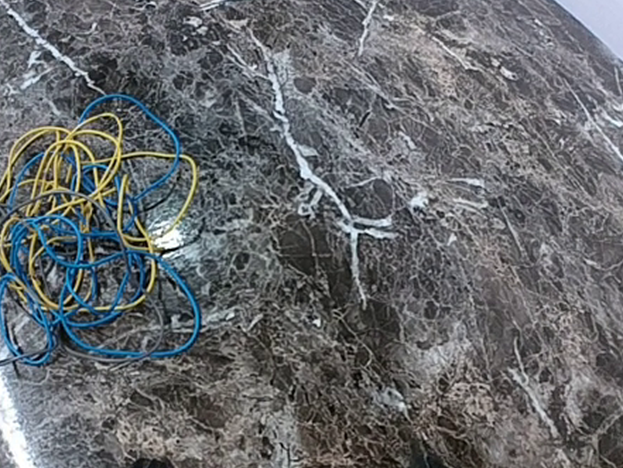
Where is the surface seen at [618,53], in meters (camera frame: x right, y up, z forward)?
(0.342, 0.199, 0.439)

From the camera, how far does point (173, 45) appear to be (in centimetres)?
33.3

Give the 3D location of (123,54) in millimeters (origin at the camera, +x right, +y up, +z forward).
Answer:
(-138, 134, 324)

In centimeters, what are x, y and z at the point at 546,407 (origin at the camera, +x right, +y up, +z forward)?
(13.0, -9.5, 23.4)

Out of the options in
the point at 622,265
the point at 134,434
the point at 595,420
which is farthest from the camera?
the point at 622,265

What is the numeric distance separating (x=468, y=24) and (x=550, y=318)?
26.8 centimetres

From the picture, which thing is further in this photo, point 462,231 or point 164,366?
point 462,231

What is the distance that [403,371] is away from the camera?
9.33 inches

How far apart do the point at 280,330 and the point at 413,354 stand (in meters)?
0.070

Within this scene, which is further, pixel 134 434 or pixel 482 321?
pixel 482 321

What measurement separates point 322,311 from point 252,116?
13.7 cm

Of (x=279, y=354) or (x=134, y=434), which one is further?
(x=279, y=354)

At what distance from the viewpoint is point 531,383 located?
9.44 inches

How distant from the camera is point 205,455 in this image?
20.5 cm

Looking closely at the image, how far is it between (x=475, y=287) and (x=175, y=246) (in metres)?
0.169

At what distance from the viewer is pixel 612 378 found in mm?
246

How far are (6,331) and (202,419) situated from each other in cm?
11.6

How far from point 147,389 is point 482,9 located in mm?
421

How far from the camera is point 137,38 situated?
1.097ft

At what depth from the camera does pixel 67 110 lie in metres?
0.293

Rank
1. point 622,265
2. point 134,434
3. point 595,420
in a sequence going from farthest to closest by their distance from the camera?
point 622,265 → point 595,420 → point 134,434

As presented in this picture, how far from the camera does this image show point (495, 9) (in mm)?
411

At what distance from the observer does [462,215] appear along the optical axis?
0.943ft
